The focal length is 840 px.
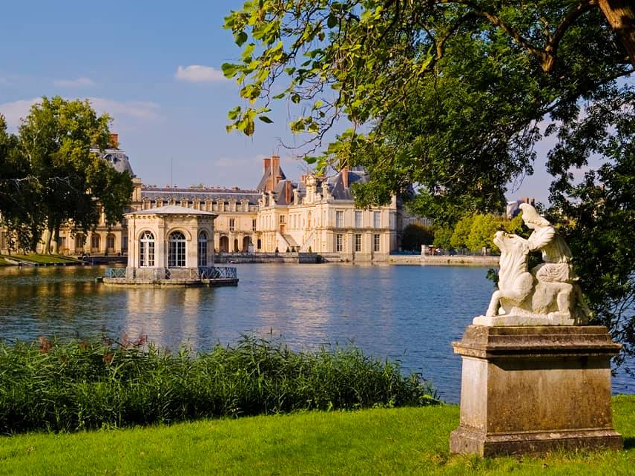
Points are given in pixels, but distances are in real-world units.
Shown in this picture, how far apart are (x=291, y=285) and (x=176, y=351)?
26.2 meters

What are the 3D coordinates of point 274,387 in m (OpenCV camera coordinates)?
(-0.47, 1.63, 9.22)

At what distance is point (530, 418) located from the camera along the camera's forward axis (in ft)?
19.7

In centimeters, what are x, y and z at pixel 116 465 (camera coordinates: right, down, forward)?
(-154, 174, 648)

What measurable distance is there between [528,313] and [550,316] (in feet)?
0.52

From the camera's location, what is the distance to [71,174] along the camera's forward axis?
2009 inches

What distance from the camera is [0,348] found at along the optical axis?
9.57 metres

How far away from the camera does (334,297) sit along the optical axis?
34057 mm

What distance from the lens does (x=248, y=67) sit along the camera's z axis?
18.3 feet

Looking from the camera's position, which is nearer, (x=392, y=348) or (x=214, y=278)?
(x=392, y=348)

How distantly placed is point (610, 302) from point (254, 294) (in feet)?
81.9

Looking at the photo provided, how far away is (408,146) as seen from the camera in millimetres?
10480

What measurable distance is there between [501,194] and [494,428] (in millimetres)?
5703

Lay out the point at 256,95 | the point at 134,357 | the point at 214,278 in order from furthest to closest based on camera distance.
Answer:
1. the point at 214,278
2. the point at 134,357
3. the point at 256,95

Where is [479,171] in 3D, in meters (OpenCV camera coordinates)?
(2.06, -0.84, 10.71)

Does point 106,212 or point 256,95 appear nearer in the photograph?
point 256,95

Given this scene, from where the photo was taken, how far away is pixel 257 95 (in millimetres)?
5806

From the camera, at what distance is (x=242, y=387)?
9.03 meters

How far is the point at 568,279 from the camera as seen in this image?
6.21 m

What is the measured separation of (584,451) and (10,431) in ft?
16.9

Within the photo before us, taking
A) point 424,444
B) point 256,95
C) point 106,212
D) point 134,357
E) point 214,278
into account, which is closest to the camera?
point 256,95

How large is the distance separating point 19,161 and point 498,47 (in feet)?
130

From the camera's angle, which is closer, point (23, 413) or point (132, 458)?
point (132, 458)
